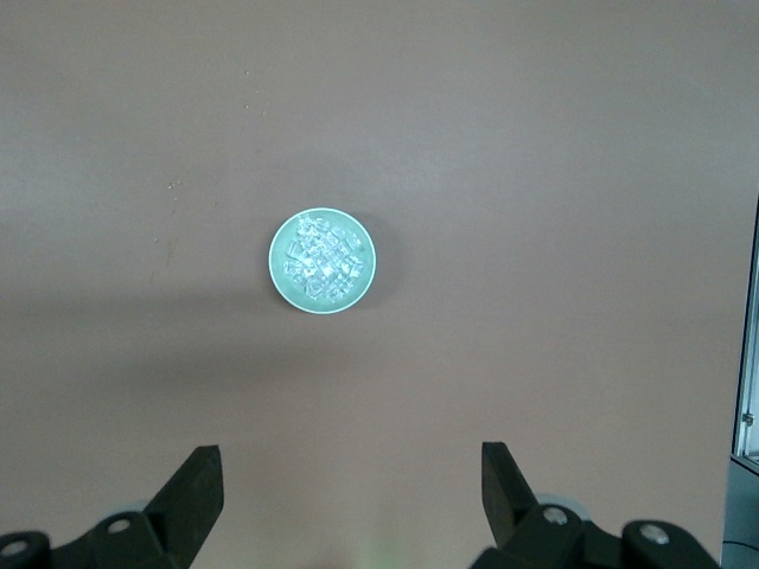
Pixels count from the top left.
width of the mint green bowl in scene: 13.7 centimeters.
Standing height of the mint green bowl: 3.7 centimeters.
